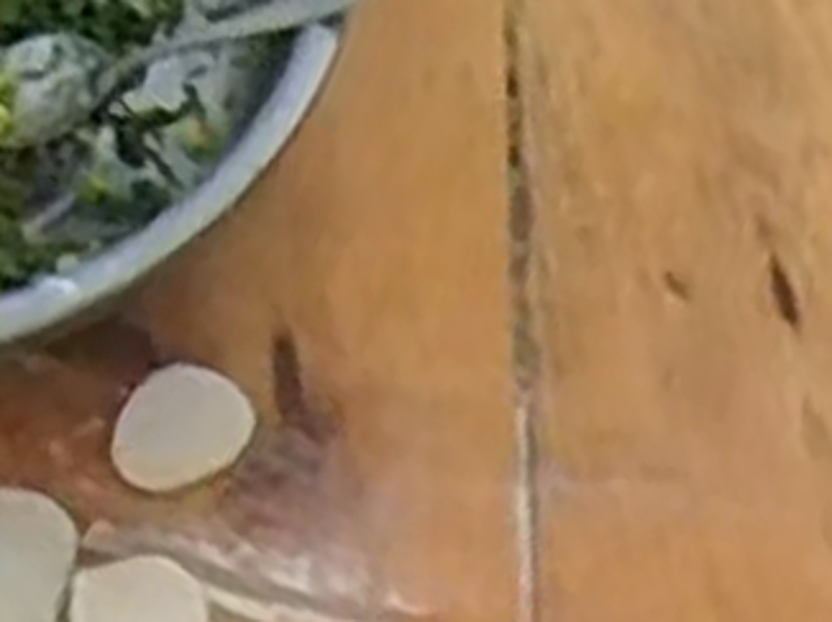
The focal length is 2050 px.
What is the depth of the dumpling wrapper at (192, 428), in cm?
55.8
